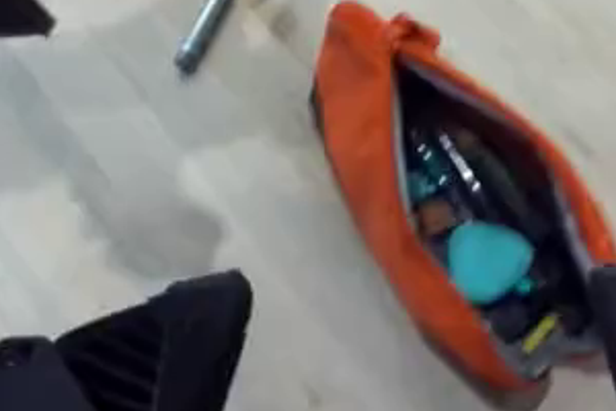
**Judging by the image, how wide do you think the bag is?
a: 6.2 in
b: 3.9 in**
b

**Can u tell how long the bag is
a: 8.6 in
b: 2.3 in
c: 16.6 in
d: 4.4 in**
a

